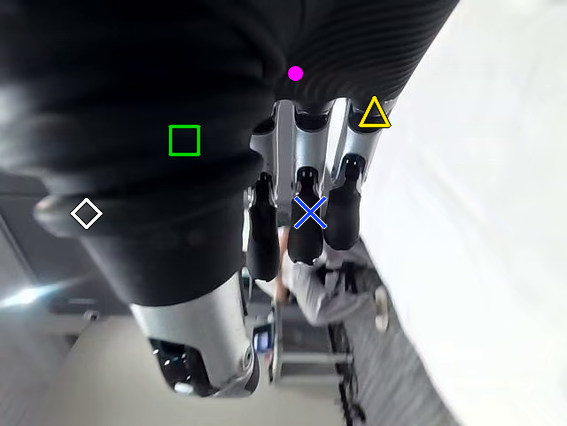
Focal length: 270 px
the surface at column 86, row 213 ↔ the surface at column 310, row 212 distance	10.7 centimeters
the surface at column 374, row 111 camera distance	10.6 centimeters
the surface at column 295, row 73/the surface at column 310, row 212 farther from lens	The surface at column 310, row 212
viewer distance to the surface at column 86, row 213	4.9 centimeters
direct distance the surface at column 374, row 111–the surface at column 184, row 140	8.5 centimeters
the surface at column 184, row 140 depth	4.9 centimeters
